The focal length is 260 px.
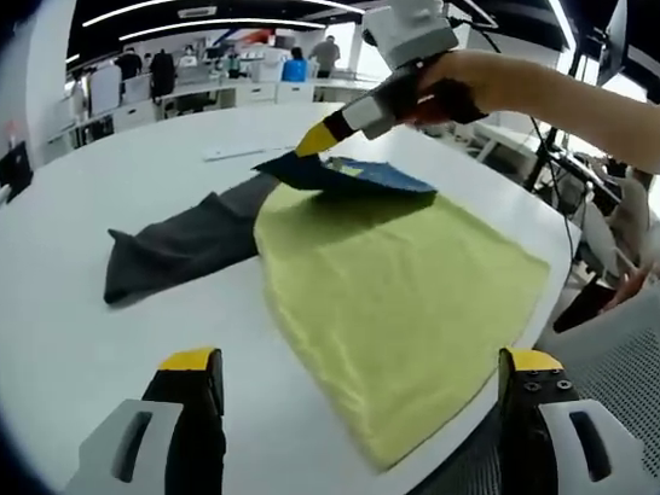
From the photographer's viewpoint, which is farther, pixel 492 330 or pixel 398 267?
pixel 398 267

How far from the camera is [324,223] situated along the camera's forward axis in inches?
12.65

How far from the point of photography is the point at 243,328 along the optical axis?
20.6 centimetres

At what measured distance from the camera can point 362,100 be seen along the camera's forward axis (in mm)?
185

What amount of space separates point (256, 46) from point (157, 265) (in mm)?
6576

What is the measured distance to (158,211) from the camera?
1.048 feet

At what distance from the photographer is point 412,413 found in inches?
6.07

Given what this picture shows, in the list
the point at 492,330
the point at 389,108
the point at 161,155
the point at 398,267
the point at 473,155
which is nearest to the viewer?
the point at 389,108

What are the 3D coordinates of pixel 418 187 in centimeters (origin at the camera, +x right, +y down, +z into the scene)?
(14.9, -10.2, 40.7)

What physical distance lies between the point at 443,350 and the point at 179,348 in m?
0.23

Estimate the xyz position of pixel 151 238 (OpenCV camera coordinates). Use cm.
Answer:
(-21.1, -1.0, 24.8)

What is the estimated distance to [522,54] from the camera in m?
2.45

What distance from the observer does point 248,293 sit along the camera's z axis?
235 mm

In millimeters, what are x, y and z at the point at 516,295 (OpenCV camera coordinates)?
(229, 61, 252)

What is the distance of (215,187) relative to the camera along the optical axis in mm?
382

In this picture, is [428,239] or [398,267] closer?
[398,267]

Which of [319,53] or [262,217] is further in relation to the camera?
[319,53]

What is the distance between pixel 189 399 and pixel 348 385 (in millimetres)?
134

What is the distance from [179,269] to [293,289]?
12.5 cm

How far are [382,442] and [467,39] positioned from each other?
5188mm

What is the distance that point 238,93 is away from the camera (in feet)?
6.27

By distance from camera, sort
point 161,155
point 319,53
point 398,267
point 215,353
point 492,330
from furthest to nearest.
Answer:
1. point 319,53
2. point 161,155
3. point 398,267
4. point 492,330
5. point 215,353

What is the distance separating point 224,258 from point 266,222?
7.6cm
